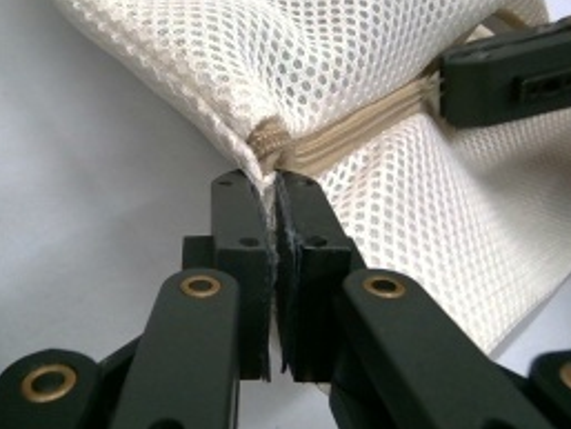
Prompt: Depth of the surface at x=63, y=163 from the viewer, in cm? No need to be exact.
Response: 15 cm

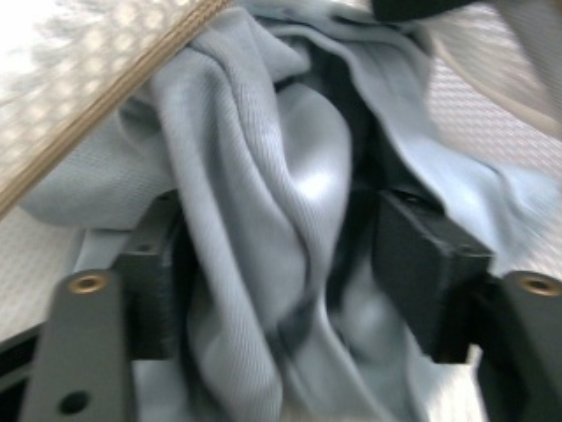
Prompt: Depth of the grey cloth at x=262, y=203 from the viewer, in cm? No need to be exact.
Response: 9 cm

